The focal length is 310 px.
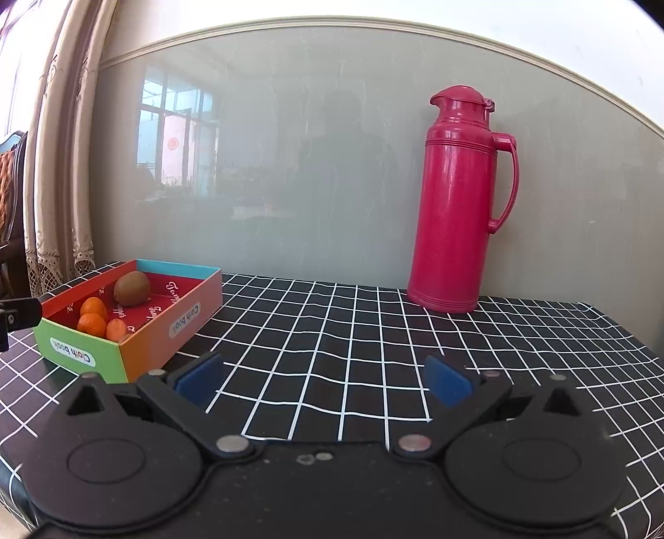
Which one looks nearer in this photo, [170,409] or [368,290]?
[170,409]

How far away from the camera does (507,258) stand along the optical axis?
0.57 m

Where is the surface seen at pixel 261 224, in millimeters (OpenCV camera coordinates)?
(-130, -118, 610)

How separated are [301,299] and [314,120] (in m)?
0.34

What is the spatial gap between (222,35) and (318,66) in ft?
0.81

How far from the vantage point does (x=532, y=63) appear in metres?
0.43

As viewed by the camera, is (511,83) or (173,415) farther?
(511,83)

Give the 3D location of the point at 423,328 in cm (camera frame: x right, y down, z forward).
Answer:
(14.3, 6.7, 43.1)

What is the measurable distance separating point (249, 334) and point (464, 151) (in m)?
0.42

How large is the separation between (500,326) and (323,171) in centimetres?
42.4

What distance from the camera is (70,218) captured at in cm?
56.9

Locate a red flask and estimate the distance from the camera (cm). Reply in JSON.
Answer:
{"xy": [455, 207], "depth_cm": 45.0}

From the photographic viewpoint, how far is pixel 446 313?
1.587 feet

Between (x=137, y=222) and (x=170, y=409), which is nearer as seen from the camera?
(x=170, y=409)

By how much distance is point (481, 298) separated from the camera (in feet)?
1.84

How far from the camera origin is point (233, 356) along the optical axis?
330 mm

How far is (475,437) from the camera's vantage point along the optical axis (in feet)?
0.18

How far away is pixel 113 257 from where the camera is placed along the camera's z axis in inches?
26.58

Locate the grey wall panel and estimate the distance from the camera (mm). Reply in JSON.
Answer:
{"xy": [291, 145], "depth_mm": 559}
